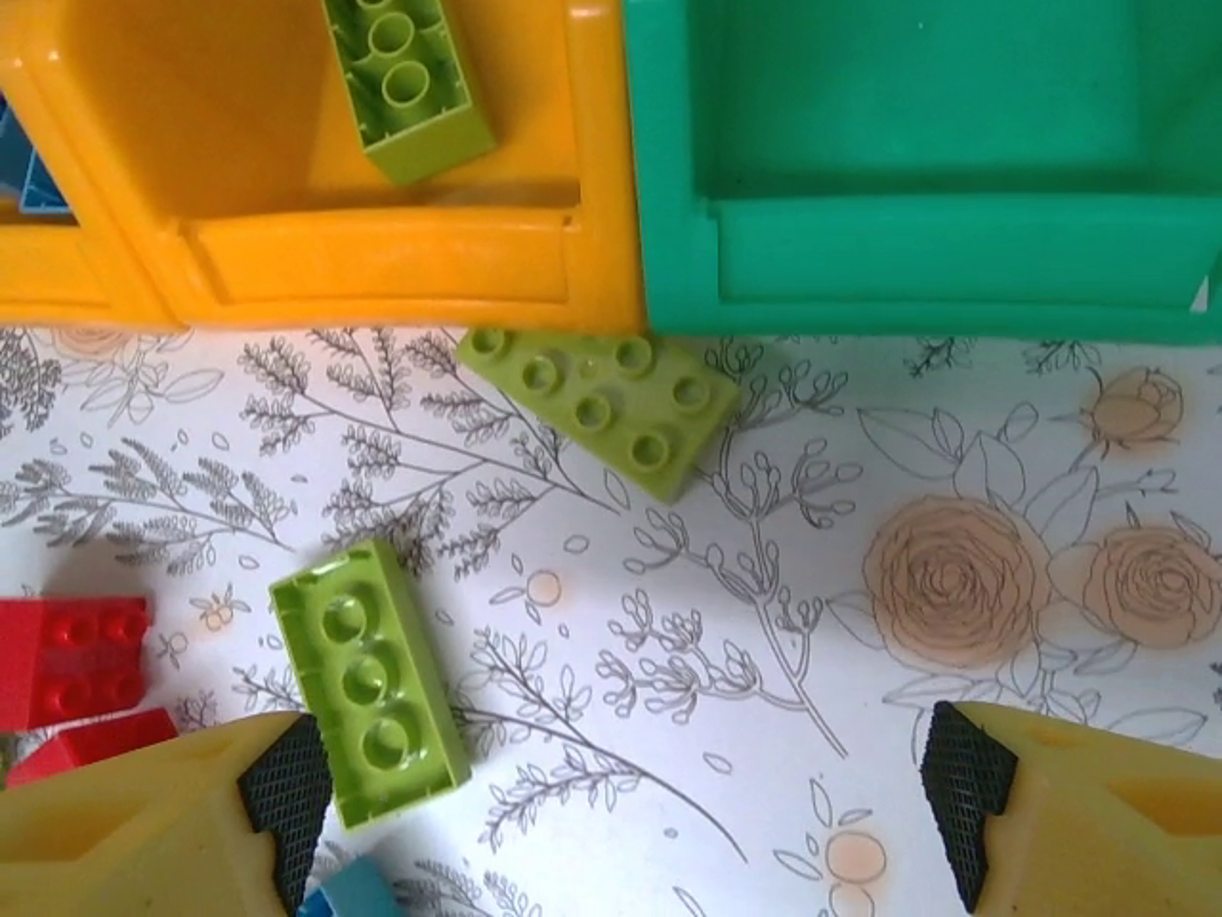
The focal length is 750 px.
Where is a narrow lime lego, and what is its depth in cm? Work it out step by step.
Location: (367, 681)
Endpoints: (331, 557), (410, 806)
Apparent size = sqrt((410 - 331)**2 + (806 - 557)**2) = 261 px
Actual size ~ 6.4 cm
Distance from the camera = focal length * actual size / apparent size = 750 * 6.4 / 261 = 18.4 cm
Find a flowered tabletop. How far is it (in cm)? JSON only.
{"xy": [802, 633], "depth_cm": 17.4}
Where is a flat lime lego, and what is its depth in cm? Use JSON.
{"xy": [596, 405], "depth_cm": 17.2}
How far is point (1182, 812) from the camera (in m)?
0.07
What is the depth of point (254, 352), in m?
0.22
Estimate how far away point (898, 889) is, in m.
0.16
